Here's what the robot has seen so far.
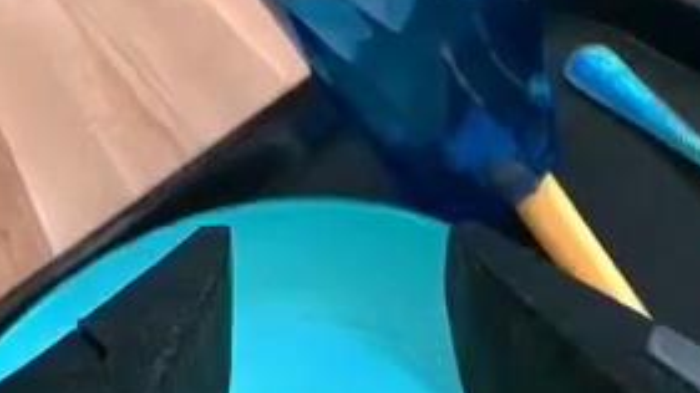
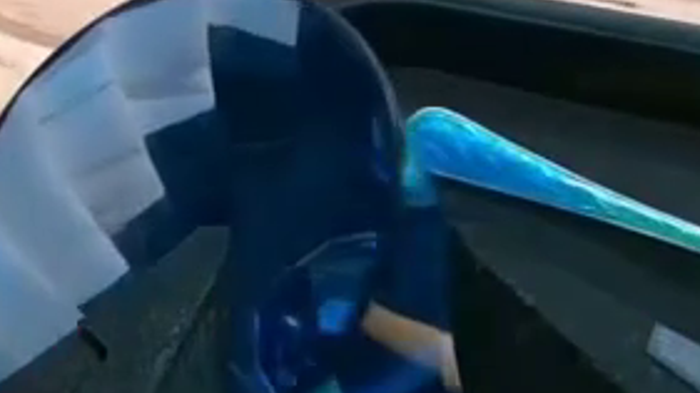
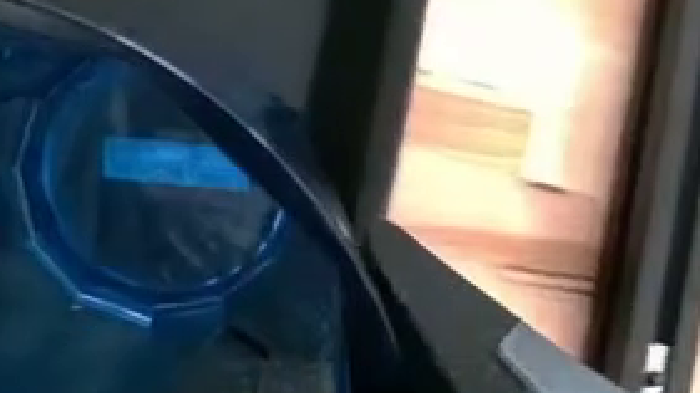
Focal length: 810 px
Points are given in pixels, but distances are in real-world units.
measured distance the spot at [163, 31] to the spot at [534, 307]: 12.6cm.
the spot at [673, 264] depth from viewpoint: 22.9cm.
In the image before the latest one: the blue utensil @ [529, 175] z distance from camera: 24.1cm.
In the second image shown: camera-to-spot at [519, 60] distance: 24.6cm.
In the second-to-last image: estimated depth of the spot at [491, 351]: 9.3cm.
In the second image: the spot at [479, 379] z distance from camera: 9.8cm.
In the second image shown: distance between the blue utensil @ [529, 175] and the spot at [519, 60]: 3.5cm.
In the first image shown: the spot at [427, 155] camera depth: 27.2cm.
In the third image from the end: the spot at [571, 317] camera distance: 8.1cm.
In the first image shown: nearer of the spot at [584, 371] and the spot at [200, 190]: The spot at [584, 371].
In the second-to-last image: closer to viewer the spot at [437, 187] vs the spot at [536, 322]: The spot at [536, 322].
